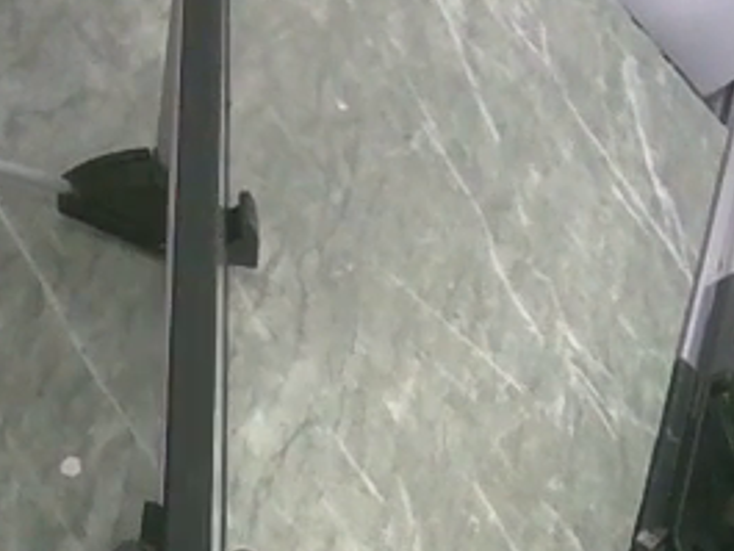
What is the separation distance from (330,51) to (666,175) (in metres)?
0.239

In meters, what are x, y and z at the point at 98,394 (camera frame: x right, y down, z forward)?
(-0.085, 0.037, 0.368)

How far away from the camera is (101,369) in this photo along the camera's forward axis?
0.373 meters

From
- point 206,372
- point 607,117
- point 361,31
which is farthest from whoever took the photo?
point 607,117

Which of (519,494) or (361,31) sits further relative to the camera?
(361,31)

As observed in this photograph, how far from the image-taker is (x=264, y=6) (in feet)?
1.674

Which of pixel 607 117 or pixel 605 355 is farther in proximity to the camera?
pixel 607 117

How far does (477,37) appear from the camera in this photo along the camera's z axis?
2.013 ft

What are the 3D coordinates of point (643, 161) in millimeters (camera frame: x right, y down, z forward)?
(146, -58, 673)

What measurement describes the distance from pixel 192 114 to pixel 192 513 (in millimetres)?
55

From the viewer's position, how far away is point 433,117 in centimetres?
55.7

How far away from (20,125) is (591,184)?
32.2cm

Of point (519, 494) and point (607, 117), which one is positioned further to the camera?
point (607, 117)

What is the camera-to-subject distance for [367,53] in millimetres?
545

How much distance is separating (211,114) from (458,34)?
17.92 inches

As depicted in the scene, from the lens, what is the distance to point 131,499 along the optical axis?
35.8 cm

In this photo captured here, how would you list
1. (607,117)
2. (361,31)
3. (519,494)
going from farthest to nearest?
(607,117) → (361,31) → (519,494)

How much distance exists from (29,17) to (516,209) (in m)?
0.247

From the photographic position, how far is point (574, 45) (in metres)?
0.677

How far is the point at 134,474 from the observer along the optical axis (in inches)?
14.32

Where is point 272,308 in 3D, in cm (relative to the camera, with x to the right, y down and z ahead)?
(-3.5, 1.3, 43.6)

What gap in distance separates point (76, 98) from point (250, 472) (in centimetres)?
14.3

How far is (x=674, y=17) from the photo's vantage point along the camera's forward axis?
798mm
